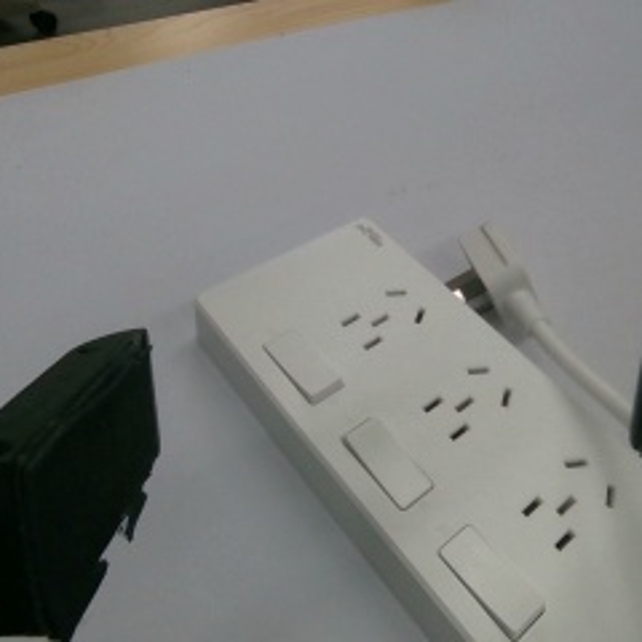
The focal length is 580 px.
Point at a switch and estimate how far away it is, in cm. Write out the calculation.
Pixel: (498, 584)
Edge pixels: (477, 595), (511, 566)
Size in pixels = sqrt((511 - 477)**2 + (595 - 566)**2) = 45 px
Actual size ~ 1.3 cm
Depth = focal length * actual size / size in pixels = 580 * 1.3 / 45 = 16.8 cm
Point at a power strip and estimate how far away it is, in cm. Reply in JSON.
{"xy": [525, 536], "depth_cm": 16.9}
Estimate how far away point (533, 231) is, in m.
0.29
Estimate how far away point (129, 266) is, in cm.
25.3
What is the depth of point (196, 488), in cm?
19.3
